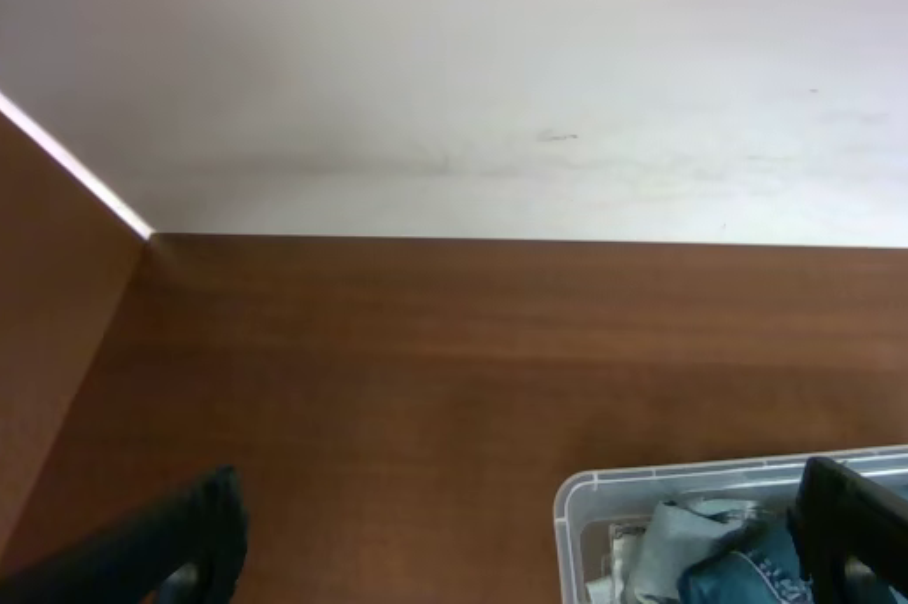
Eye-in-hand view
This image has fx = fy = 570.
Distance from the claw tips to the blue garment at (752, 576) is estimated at 14.8 inches.
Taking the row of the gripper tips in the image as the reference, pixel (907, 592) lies below it.
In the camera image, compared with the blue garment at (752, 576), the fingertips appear higher.
